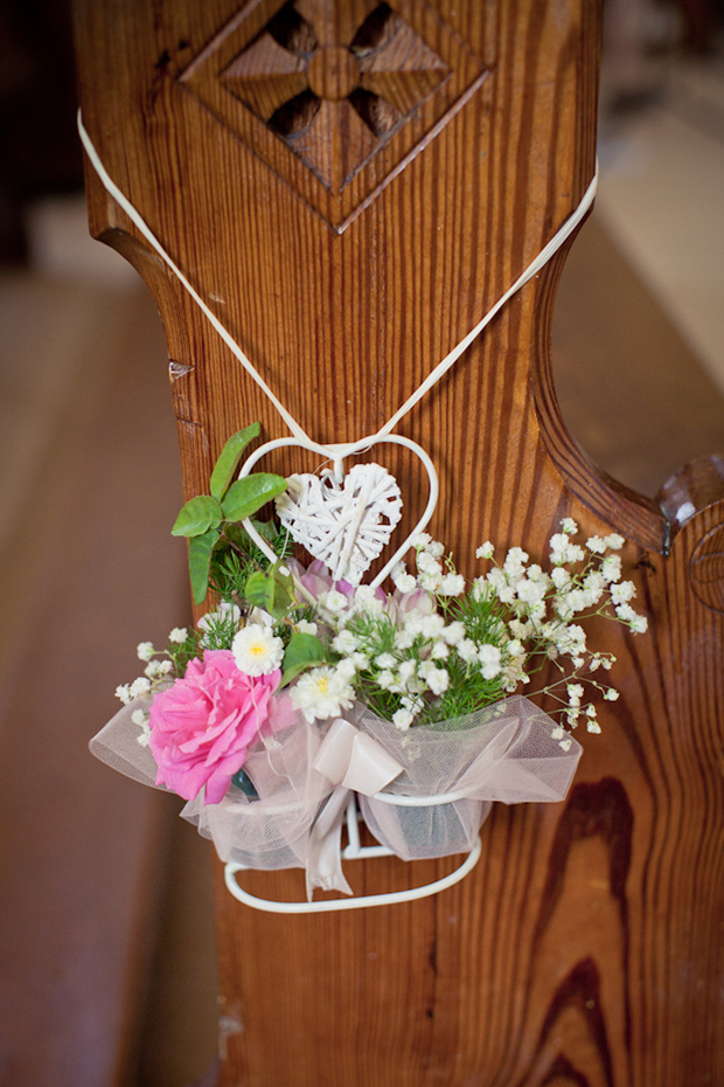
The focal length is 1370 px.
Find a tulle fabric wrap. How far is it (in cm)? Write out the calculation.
Pixel: (426, 774)
Edge pixels: (97, 756), (577, 763)
Span in pixels = √((577 - 97)² + (763 - 756)²) = 480 px
Actual span ≈ 21.4 cm
Depth = focal length × actual span / span in pixels = 1370 × 21.4 / 480 = 61.1 cm
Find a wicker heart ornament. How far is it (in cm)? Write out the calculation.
Pixel: (342, 517)
Edge pixels: (279, 517), (401, 516)
Span in pixels = √((401 - 279)² + (517 - 516)²) = 122 px
Actual span ≈ 5.4 cm
Depth = focal length × actual span / span in pixels = 1370 × 5.4 / 122 = 60.6 cm
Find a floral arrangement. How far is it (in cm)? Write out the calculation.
Pixel: (363, 639)
Edge pixels: (120, 686), (639, 616)
Span in pixels = √((639 - 120)² + (686 - 616)²) = 524 px
Actual span ≈ 22.7 cm
Depth = focal length × actual span / span in pixels = 1370 × 22.7 / 524 = 59.3 cm
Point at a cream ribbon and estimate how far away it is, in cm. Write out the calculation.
Pixel: (346, 776)
Edge pixels: (311, 900), (360, 732)
Span in pixels = √((360 - 311)² + (900 - 732)²) = 175 px
Actual span ≈ 7.6 cm
Depth = focal length × actual span / span in pixels = 1370 × 7.6 / 175 = 59.5 cm
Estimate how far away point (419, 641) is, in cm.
58.3
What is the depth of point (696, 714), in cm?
68.1
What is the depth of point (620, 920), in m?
0.734
